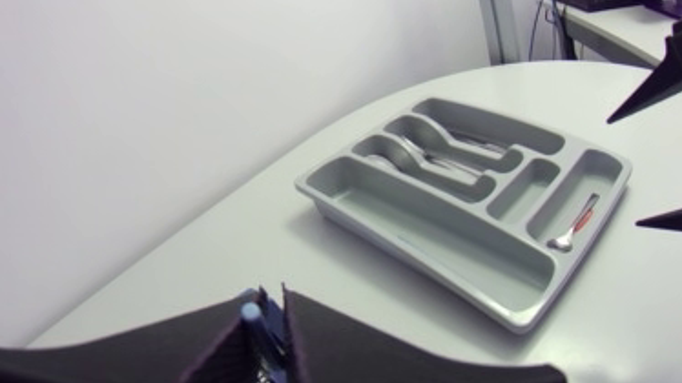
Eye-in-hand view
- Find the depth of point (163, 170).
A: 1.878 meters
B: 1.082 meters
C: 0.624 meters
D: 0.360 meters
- C
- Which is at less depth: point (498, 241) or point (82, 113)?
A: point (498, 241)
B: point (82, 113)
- A
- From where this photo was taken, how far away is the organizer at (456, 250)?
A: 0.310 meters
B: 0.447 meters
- B
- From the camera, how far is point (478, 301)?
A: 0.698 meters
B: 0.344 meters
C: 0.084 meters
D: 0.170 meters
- B
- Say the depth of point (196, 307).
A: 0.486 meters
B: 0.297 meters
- A
